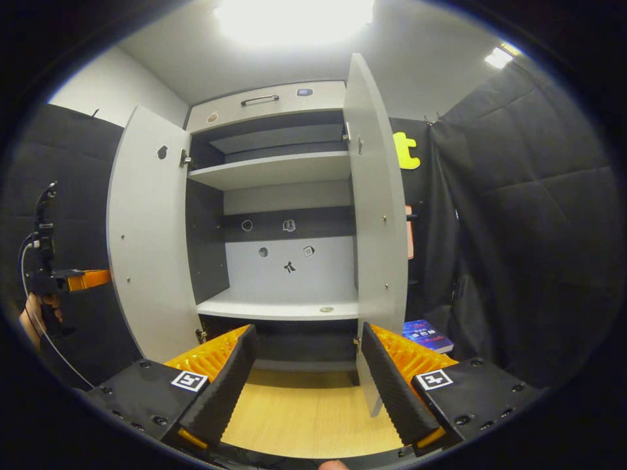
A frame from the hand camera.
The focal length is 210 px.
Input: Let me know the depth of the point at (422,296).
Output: 88.9 centimetres
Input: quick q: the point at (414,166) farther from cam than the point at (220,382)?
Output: yes
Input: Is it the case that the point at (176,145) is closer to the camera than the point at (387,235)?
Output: no
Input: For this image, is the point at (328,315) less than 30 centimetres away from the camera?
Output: no
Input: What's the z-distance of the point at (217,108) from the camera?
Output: 44.7 centimetres
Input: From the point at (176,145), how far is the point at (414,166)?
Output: 98.7 centimetres
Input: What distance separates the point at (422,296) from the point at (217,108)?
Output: 119.2 centimetres
